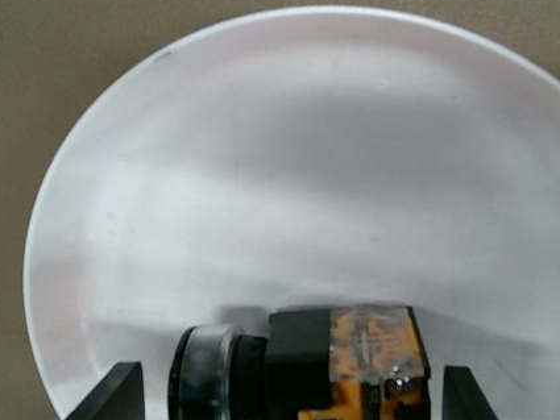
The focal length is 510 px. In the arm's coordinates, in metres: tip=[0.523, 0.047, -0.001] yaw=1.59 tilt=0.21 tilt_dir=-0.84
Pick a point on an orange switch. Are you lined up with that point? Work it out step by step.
Orange switch: at (314, 390)
Where the gripper would land: (297, 378)
Error right in the image ≈ 0.012 m
Error up in the image ≈ 0.021 m, ignoring height (the point only appears below the landing spot because of the viewpoint)
Image right, in the arm's axes = (cos(yaw), sin(yaw)) = (cos(1.59), sin(1.59)) = (-0.019, 1.000)
Image up, in the arm's axes = (-sin(yaw), cos(yaw)) = (-1.000, -0.019)
Move = error right · image right + error up · image up = 0.012 · (-0.019, 1.000) + 0.021 · (-1.000, -0.019) = (-0.021, 0.012) m
New position = tip + move = (0.523, 0.047) + (-0.021, 0.012) = (0.502, 0.059) m
Distance to move = √((-0.021)² + 0.012²) = 0.024 m
Lined up (within 0.02 m)? 0.024 ≥ 0.02, so no
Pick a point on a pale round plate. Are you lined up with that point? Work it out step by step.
Pale round plate: at (341, 165)
Where the gripper would land: (297, 378)
Error right in the image ≈ 0.015 m
Error up in the image ≈ 0.071 m
Image right, in the arm's axes = (cos(yaw), sin(yaw)) = (cos(1.59), sin(1.59)) = (-0.019, 1.000)
Image up, in the arm's axes = (-sin(yaw), cos(yaw)) = (-1.000, -0.019)
Move = error right · image right + error up · image up = 0.015 · (-0.019, 1.000) + 0.071 · (-1.000, -0.019) = (-0.071, 0.014) m
New position = tip + move = (0.523, 0.047) + (-0.071, 0.014) = (0.452, 0.061) m
Distance to move = √((-0.071)² + 0.014²) = 0.072 m
Lined up (within 0.02 m)? 0.072 ≥ 0.02, so no
